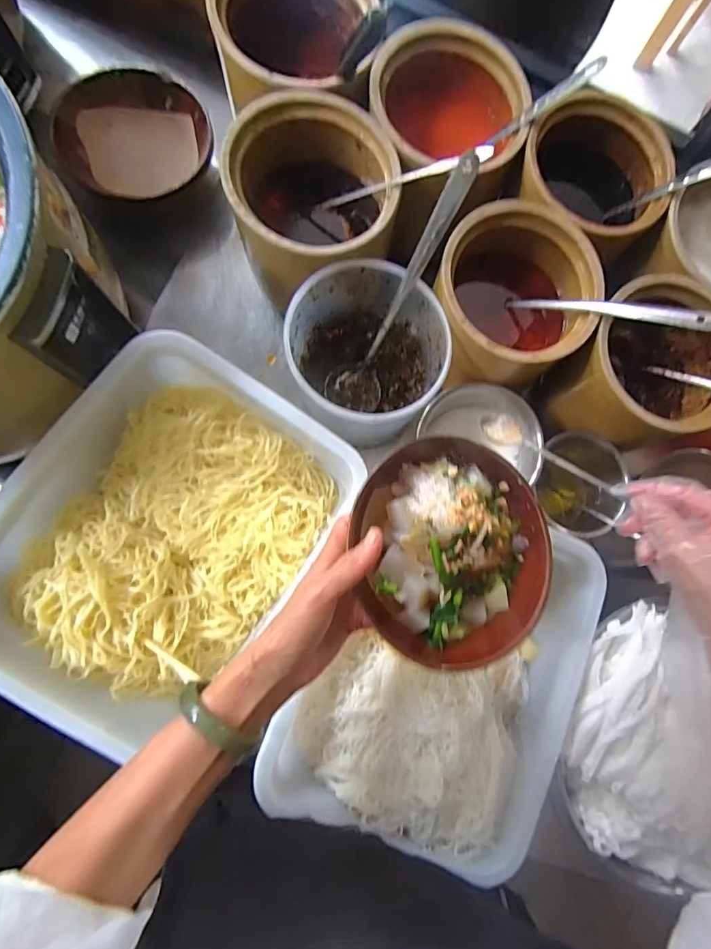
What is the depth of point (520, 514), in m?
0.357
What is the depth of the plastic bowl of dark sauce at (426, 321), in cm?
49.2
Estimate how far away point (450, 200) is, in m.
0.441
